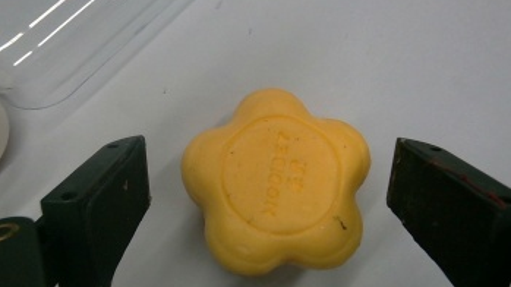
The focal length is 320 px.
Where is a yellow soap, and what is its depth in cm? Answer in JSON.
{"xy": [275, 167], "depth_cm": 10.0}
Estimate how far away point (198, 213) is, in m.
0.13
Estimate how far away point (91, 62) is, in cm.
15.0
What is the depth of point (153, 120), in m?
0.14
